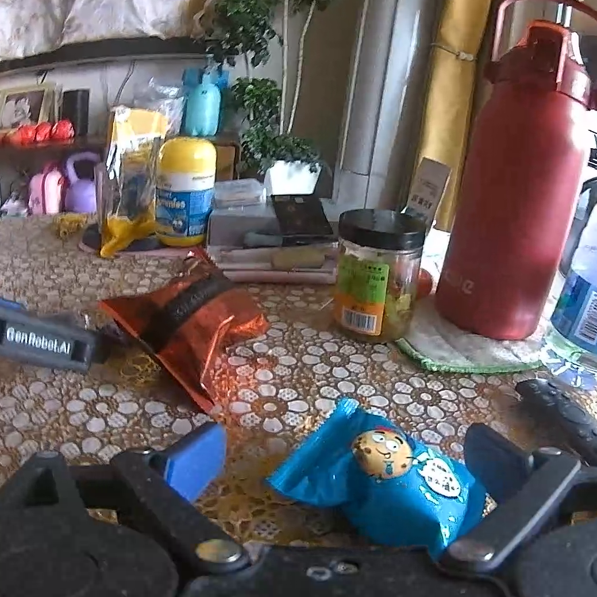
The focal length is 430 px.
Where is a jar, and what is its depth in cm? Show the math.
Pixel: (379, 241)
Edges: (338, 273), (417, 278)
Span in the image = √((417 − 338)² + (278 − 273)²) = 79 px
True span ≈ 5.5 cm
Distance from the camera = focal length × true span ÷ span in the image = 430 × 5.5 ÷ 79 = 29.9 cm
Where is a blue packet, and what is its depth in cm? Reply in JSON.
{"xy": [395, 488], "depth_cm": 15.4}
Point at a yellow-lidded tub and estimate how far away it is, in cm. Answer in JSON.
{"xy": [184, 158], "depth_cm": 36.6}
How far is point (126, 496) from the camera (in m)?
0.075
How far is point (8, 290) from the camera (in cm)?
29.2
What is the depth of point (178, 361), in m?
0.213
